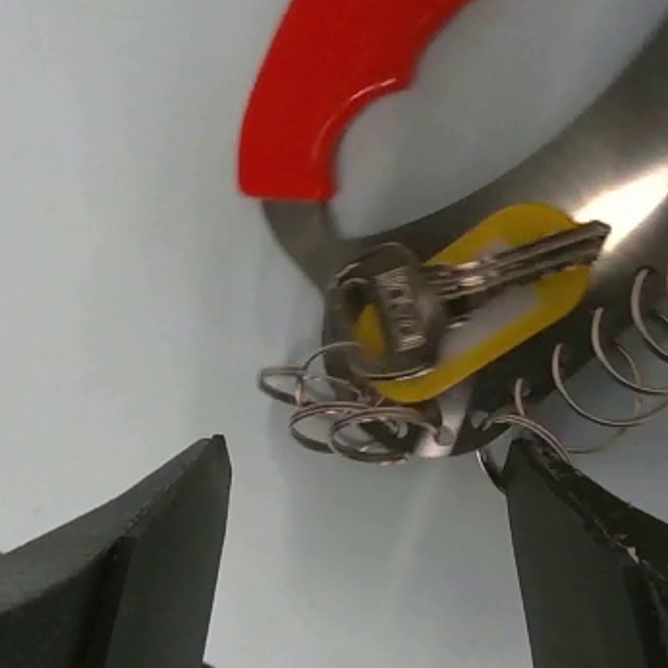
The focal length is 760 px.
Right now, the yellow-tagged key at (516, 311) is 41 mm from the gripper tips.
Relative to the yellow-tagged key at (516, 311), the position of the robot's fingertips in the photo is lower.
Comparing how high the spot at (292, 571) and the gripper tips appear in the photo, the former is lower.
